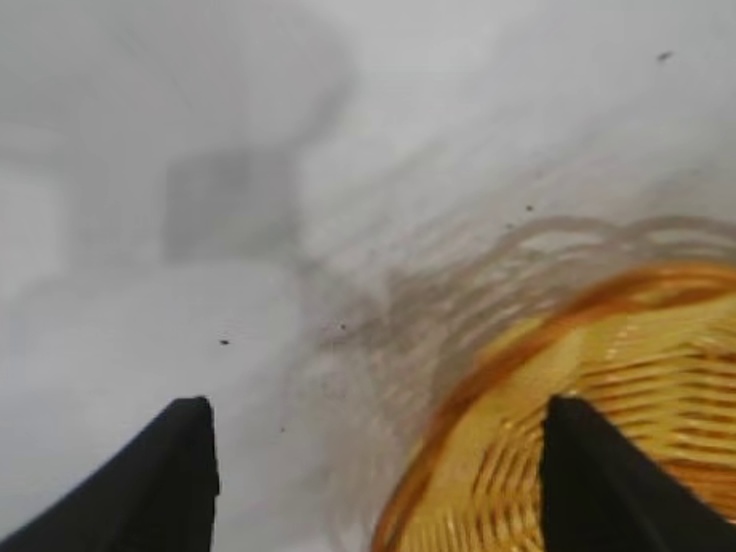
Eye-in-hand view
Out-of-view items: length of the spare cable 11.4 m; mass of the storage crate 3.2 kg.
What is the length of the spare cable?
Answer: The spare cable is 11.4 m long.
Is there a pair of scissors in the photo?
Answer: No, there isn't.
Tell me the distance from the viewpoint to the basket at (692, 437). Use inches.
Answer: It's 7.3 inches away.
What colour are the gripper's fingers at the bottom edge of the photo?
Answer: Black.
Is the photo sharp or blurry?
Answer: The photo is rather blurry, with soft edges and little fine detail.
